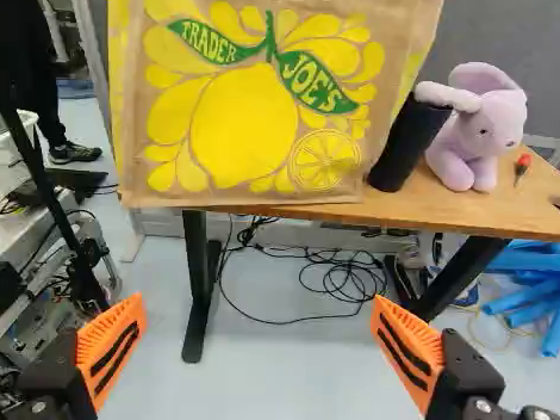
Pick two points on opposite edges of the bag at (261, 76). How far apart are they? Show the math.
Actual span ≈ 43.6 cm
Edges: (110, 76), (416, 76)
Apparent span = 416 − 110 = 306 px
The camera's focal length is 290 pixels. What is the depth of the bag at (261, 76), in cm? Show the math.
Distance = focal length × actual span / apparent span = 290 × 43.6 / 306 = 41.3 cm
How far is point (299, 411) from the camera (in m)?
0.879
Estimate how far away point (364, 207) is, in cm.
54.2
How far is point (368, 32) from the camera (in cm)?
40.1
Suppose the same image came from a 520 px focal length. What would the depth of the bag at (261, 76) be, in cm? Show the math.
Distance = focal length × actual span / apparent span = 520 × 43.6 / 306 = 74.1 cm
